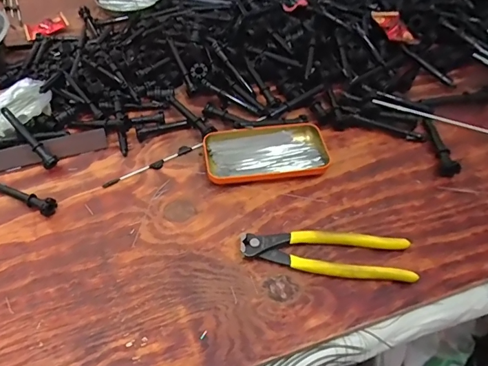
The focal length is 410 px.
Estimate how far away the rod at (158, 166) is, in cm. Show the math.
Edge pixels: (105, 188), (201, 143)
True size across the line of sight ≈ 13.0 cm
Size in the image = √((201 − 105)² + (188 − 143)²) = 106 px
Distance from the camera = focal length × true size / size in the image = 410 × 13.0 / 106 = 50.3 cm
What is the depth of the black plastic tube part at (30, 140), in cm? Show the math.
Edge pixels: (0, 110), (55, 166)
True size across the line of sight ≈ 9.6 cm
Size in the image = √((55 − 0)² + (166 − 110)²) = 78 px
Distance from the camera = focal length × true size / size in the image = 410 × 9.6 / 78 = 50.5 cm
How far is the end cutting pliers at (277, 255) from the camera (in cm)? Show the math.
Edge pixels: (241, 236), (406, 248)
True size across the line of sight ≈ 16.5 cm
Size in the image = √((406 − 241)² + (248 − 236)²) = 165 px
Distance from the camera = focal length × true size / size in the image = 410 × 16.5 / 165 = 41.0 cm
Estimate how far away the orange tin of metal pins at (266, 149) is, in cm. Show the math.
Edge pixels: (204, 160), (327, 147)
True size across the line of sight ≈ 14.8 cm
Size in the image = √((327 − 204)² + (160 − 147)²) = 124 px
Distance from the camera = focal length × true size / size in the image = 410 × 14.8 / 124 = 48.9 cm
